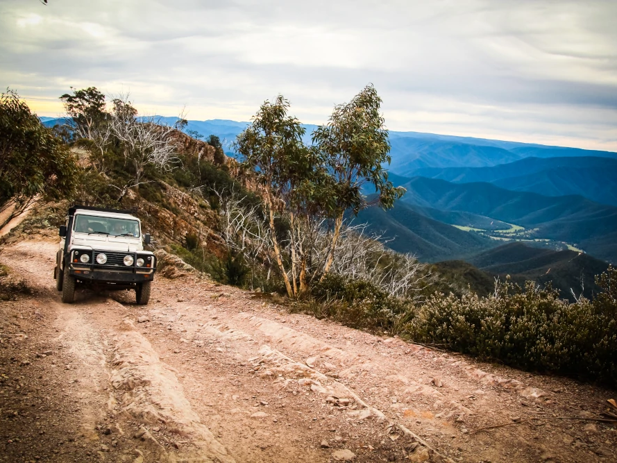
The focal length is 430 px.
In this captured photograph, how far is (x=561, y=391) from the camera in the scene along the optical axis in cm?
537

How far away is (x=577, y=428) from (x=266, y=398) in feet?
10.7

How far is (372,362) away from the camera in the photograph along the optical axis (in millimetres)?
6278

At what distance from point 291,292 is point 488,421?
6797 millimetres

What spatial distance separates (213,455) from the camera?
12.0ft

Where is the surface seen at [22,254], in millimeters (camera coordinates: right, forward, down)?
(-10644, 15815, 852)

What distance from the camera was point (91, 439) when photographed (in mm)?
3672

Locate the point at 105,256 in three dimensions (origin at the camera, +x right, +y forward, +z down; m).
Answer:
(-4.27, 8.96, 0.52)

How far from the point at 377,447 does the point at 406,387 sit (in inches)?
59.3

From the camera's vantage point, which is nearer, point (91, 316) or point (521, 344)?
point (521, 344)

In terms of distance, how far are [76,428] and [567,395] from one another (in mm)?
5371

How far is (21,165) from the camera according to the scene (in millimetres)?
9537

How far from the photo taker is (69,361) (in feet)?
18.0

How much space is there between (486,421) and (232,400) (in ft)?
9.09

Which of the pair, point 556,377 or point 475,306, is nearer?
point 556,377

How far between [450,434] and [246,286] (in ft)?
34.5

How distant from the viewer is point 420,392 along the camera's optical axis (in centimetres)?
528

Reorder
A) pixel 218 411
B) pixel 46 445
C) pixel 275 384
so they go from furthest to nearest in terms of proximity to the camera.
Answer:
1. pixel 275 384
2. pixel 218 411
3. pixel 46 445

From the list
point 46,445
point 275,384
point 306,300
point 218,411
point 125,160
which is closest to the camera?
point 46,445

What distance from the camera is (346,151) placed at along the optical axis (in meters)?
10.7

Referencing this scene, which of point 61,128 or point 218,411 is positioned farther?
point 61,128

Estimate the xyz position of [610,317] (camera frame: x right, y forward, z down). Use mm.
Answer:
(4346, 6324, 1240)

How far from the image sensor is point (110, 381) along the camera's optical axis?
4978 millimetres
